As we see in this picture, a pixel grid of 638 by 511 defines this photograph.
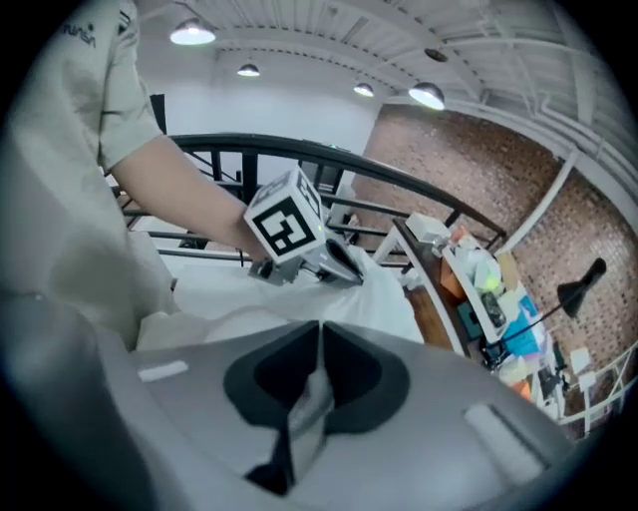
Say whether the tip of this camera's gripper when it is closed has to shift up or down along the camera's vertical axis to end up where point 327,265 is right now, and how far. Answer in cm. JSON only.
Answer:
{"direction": "up", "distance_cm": 3.1}

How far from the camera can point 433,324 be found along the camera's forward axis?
3.919 ft

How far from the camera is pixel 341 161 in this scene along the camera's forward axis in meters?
0.58

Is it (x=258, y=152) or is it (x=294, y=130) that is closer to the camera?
(x=258, y=152)

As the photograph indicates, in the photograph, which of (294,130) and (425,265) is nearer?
(425,265)

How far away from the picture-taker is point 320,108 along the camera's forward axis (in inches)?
151.85

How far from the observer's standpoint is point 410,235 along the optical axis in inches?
27.48

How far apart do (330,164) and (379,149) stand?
201.91 inches

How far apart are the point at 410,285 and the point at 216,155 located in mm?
4045

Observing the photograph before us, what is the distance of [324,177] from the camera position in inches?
235.23

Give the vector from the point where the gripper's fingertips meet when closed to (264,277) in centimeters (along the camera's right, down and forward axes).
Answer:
(-8.1, -0.7, 11.9)

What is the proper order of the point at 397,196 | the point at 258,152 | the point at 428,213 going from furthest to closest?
1. the point at 397,196
2. the point at 428,213
3. the point at 258,152

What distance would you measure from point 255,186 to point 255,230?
589mm

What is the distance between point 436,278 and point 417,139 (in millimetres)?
4053

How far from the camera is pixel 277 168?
16.610 ft

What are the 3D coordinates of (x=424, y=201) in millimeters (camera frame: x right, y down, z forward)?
(2185, -1001, 2730)

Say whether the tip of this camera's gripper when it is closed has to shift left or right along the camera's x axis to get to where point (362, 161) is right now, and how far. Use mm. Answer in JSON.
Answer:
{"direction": "right", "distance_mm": 187}

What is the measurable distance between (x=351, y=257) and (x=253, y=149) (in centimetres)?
56.7

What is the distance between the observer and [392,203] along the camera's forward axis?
12.166 ft

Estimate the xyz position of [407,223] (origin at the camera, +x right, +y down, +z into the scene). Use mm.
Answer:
(467, -138, 740)

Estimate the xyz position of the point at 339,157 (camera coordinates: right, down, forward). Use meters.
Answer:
(0.077, -0.377, 0.562)

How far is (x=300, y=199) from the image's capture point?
13.1 cm

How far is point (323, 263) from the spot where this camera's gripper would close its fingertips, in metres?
0.09

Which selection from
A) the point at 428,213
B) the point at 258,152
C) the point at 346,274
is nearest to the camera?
the point at 346,274

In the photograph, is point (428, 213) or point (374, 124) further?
point (374, 124)

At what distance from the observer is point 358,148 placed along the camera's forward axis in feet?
16.82

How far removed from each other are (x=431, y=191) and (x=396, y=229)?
326mm
